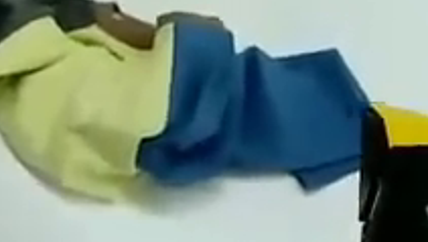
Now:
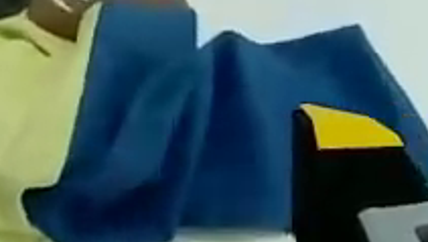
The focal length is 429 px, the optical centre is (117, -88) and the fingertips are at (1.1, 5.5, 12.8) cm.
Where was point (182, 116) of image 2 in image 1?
[229, 98]
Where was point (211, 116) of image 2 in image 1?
[245, 99]
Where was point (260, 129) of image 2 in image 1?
[275, 109]
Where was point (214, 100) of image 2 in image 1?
[246, 89]
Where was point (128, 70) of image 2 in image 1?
[199, 66]
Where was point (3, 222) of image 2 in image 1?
[109, 167]
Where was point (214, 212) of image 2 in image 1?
[246, 160]
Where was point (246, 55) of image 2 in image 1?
[264, 62]
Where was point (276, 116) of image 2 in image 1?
[286, 103]
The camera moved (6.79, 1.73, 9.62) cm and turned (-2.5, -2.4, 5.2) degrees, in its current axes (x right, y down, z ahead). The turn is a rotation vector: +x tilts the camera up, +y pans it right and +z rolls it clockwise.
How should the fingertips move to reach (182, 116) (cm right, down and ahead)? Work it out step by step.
In image 1: (229, 98)
Lens distortion: too large to triangulate
Estimated depth ≈ 16.0 cm
Right of the camera ≈ 2.6 cm
Down from the camera ≈ 8.3 cm
From the fingertips = (right, down, depth) - fingertips = (2.6, 8.3, 16.0) - (1.1, 5.5, 12.8) = (1.5, 2.8, 3.2) cm
Between the fingers? no
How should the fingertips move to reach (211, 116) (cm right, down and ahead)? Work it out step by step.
In image 1: (245, 99)
Lens distortion: too large to triangulate
Estimated depth ≈ 17.7 cm
Right of the camera ≈ 4.3 cm
Down from the camera ≈ 9.3 cm
From the fingertips = (right, down, depth) - fingertips = (4.3, 9.3, 17.7) - (1.1, 5.5, 12.8) = (3.2, 3.8, 4.9) cm
Between the fingers? no
